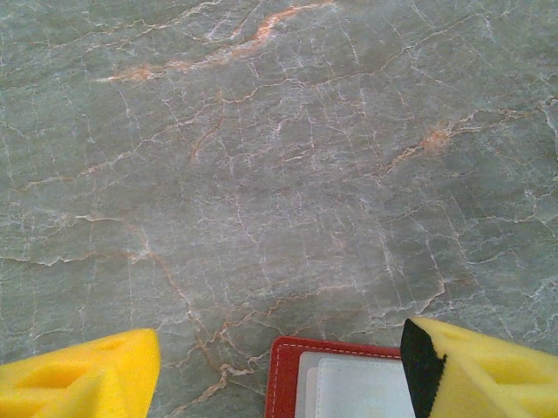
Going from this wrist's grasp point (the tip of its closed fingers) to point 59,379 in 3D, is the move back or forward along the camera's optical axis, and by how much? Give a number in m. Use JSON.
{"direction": "back", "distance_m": 0.021}

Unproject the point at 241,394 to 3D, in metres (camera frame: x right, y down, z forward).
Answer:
(-0.015, 0.080, 0.147)

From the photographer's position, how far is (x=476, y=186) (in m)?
0.169

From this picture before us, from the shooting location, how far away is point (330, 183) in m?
0.172

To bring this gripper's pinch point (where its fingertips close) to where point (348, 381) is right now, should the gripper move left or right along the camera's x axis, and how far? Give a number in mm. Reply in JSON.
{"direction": "right", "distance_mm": 29}

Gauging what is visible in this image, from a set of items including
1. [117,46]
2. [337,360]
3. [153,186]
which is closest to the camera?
[337,360]

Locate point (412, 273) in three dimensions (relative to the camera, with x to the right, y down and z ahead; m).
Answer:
(0.064, 0.030, 0.159)

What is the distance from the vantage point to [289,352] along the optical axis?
0.147m

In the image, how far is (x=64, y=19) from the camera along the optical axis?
201mm

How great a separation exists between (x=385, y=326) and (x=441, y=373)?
8.5 cm

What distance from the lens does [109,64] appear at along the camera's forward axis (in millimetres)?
193

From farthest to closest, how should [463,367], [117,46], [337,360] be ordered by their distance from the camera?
[117,46] > [337,360] > [463,367]

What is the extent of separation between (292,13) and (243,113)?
7.1cm

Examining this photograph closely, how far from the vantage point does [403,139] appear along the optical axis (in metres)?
0.177

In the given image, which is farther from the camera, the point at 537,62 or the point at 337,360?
the point at 537,62

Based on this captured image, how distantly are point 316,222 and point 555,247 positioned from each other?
114mm

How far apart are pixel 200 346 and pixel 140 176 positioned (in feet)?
0.290

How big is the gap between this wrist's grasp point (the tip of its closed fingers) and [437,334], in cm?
4.0

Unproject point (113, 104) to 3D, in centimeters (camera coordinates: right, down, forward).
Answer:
(-8.8, -5.7, 18.6)

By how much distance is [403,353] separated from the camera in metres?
0.092

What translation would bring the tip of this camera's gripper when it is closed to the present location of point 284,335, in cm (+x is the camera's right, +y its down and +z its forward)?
(0.3, 2.2, 6.0)

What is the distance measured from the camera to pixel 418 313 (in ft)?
0.507

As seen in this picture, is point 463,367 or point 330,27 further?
point 330,27

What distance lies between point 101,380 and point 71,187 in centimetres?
13.6

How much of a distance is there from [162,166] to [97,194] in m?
0.035

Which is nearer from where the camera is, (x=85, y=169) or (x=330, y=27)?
(x=85, y=169)

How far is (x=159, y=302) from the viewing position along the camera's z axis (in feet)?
0.518
